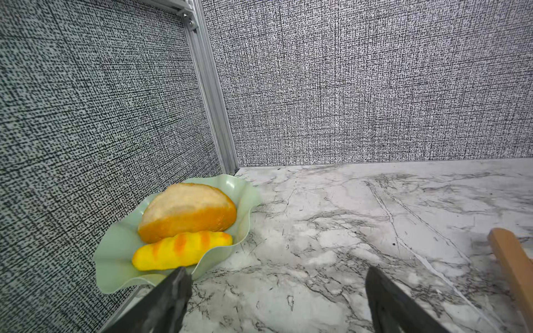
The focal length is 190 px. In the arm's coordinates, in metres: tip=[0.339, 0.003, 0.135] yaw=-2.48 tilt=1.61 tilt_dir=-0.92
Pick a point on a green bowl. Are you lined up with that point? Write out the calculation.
Green bowl: at (117, 274)
Where the gripper would land, going straight down: below the image
Error right in the image ≈ -0.190 m
Error up in the image ≈ 0.080 m
Image right, in the arm's axes = (cos(yaw), sin(yaw)) = (cos(-2.48), sin(-2.48)) = (-0.789, -0.614)
Image up, in the arm's axes = (-sin(yaw), cos(yaw)) = (0.614, -0.789)
Move = error right · image right + error up · image up = -0.190 · (-0.789, -0.614) + 0.080 · (0.614, -0.789) = (0.199, 0.054) m
Target = tip + move = (0.339, 0.003) + (0.199, 0.054) = (0.538, 0.057) m
Length of the move = √(0.199² + 0.054²) = 0.206 m
Lined up (within 0.02 m)? 0.206 ≥ 0.02, so no
